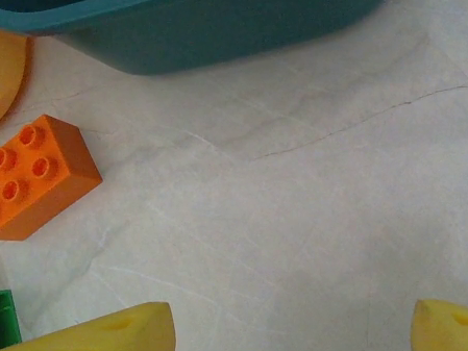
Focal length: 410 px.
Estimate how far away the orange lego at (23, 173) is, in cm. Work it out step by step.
Actual size: about 3.5 cm
Edges: (3, 146), (54, 215)
Size in pixels = sqrt((54 - 3)^2 + (215 - 146)^2) = 86 px
Depth = focal length * actual size / size in pixels = 410 * 3.5 / 86 = 16.7 cm
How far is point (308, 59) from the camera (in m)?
0.163
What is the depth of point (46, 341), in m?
0.071
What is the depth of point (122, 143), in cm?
17.9
